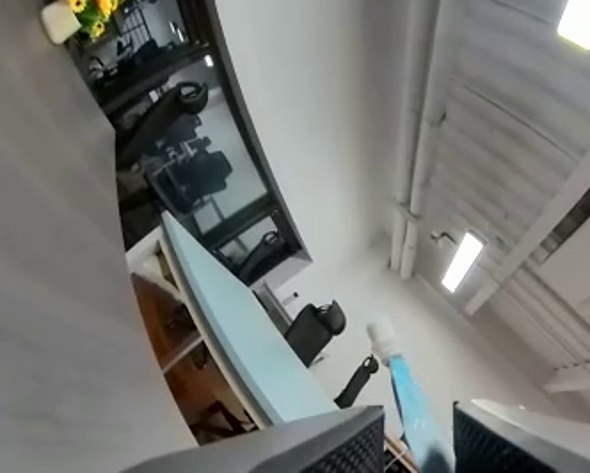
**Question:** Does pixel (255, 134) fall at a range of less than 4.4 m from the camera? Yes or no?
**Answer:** Yes

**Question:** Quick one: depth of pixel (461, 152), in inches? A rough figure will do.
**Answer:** 85 in

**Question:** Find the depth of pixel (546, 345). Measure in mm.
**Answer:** 2162 mm

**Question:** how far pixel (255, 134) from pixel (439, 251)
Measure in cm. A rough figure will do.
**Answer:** 284 cm

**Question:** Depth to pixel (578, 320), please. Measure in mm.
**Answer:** 1552 mm

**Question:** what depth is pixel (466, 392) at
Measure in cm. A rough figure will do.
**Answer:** 260 cm

